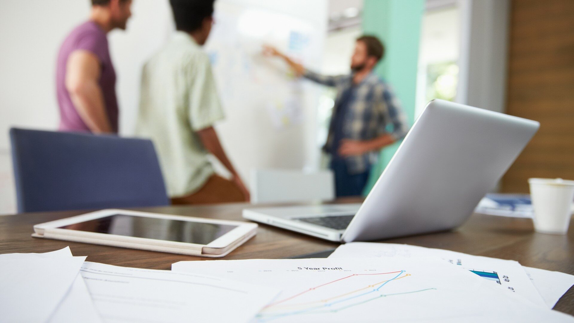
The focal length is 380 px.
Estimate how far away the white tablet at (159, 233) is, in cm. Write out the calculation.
Endpoints: (40, 223), (242, 243)
Physical size: about 29.1 cm
Size in the image = sqrt((242 - 40)^2 + (243 - 223)^2) = 203 px
Distance = focal length * physical size / size in the image = 380 * 29.1 / 203 = 54.5 cm
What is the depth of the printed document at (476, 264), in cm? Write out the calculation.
Endpoints: (329, 254), (545, 303)
Physical size: about 29.0 cm
Size in the image = sqrt((545 - 329)^2 + (303 - 254)^2) = 221 px
Distance = focal length * physical size / size in the image = 380 * 29.0 / 221 = 49.9 cm
